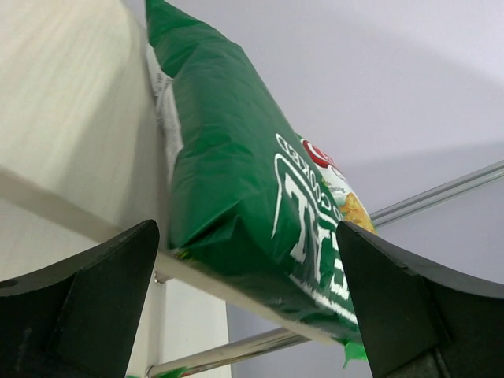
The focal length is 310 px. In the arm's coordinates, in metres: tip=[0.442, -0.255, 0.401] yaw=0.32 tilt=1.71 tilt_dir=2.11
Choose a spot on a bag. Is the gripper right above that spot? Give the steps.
Bag: at (257, 200)
Going straight down, the gripper lands at: (249, 231)
Offset right in the picture ≈ -0.029 m, ignoring height (the point only appears right of the landing spot because of the viewpoint)
Offset up in the picture ≈ -0.024 m, ignoring height (the point only appears above the landing spot because of the viewpoint)
Picture right, in the arm's axes = (cos(yaw), sin(yaw)) = (cos(0.32), sin(0.32)) = (0.949, 0.315)
Picture up, in the arm's axes = (-sin(yaw), cos(yaw)) = (-0.315, 0.949)
Move = offset right × picture right + offset up × picture up = -0.029 × (0.949, 0.315) + (-0.024) × (-0.315, 0.949) = (-0.020, -0.032) m
New position = tip + move = (0.442, -0.255) + (-0.020, -0.032) = (0.422, -0.287) m
Length of the move = √((-0.020)² + (-0.032)²) = 0.038 m
Lined up (within 0.02 m)? 0.038 ≥ 0.02, so no
